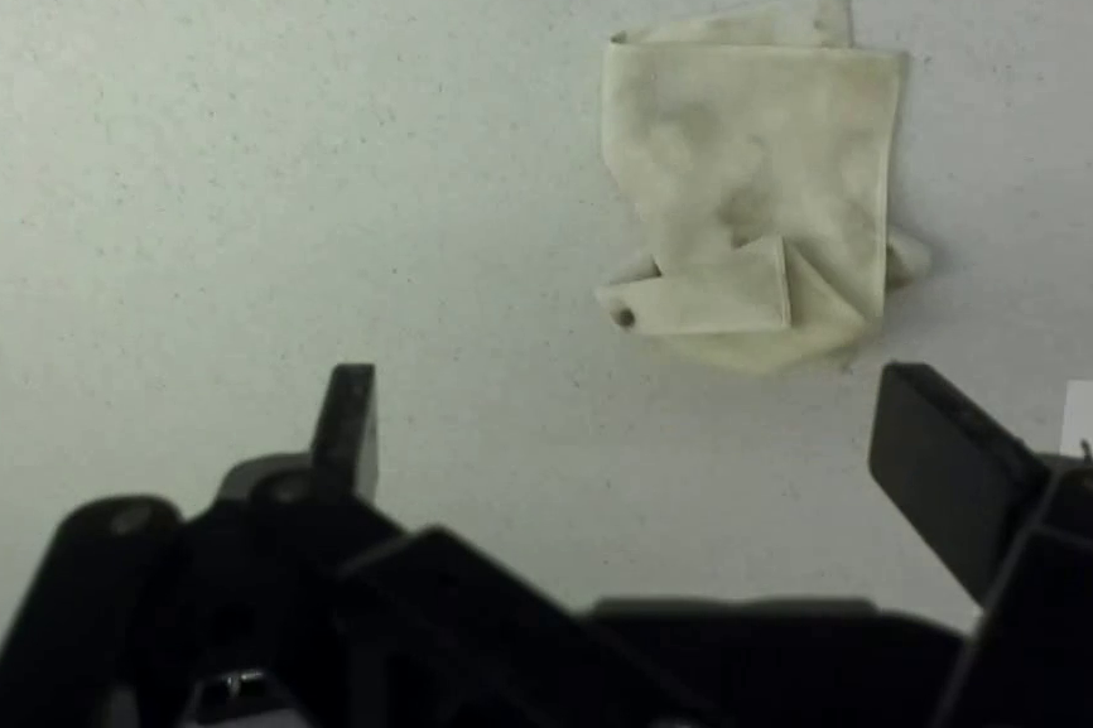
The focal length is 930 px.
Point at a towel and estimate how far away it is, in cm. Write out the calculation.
Position in the image: (746, 148)
Endpoints: (732, 12), (774, 370)
Size in the image = sqrt((774 - 732)**2 + (370 - 12)**2) = 360 px
Real size ~ 18.7 cm
Distance = focal length * real size / size in the image = 930 * 18.7 / 360 = 48.3 cm
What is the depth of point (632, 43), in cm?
48.1
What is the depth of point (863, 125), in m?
0.49
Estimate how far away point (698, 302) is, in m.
0.47
